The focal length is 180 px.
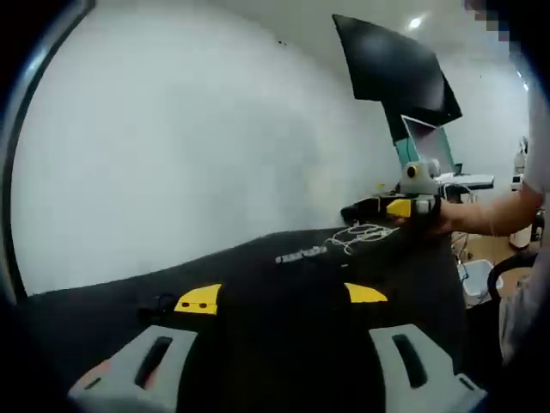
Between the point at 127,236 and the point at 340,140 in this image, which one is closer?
the point at 127,236

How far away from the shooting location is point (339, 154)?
148.3 cm

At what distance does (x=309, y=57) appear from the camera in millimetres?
1452

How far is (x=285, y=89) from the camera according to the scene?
1066 mm

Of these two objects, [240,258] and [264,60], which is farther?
[264,60]

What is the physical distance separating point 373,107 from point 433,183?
256.3 centimetres

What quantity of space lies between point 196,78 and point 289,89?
0.697 meters

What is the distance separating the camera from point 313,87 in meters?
1.346

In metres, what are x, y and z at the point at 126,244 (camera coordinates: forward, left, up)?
(0.413, 0.483, -0.118)

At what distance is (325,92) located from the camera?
149.4 cm

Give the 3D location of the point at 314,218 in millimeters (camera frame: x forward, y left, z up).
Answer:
(1117, -217, -72)

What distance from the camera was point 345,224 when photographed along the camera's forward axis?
1.415 metres

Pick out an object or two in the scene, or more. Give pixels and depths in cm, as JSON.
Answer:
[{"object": "black table", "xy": [284, 284], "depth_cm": 30.2}]

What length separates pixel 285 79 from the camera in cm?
108.7

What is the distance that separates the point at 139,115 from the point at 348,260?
798mm

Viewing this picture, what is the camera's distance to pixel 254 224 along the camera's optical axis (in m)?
0.794

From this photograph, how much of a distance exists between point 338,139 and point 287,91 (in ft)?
2.169

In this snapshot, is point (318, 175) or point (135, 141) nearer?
point (135, 141)
